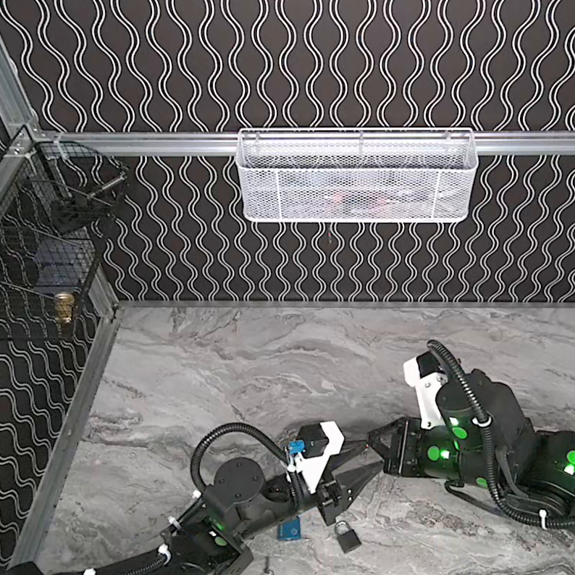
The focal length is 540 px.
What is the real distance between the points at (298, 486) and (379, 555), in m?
0.28
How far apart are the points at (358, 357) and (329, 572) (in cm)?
43.6
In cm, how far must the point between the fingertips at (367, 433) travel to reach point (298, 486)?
10.9
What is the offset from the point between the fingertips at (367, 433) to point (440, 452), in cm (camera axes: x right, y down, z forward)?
7.2, 0.6, -11.5
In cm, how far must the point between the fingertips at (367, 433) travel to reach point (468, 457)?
18.8
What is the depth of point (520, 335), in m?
1.17
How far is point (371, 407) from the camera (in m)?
1.05
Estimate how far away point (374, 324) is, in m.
1.18
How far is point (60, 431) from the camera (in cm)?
107.5
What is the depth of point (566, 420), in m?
1.04
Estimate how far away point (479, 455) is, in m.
0.51
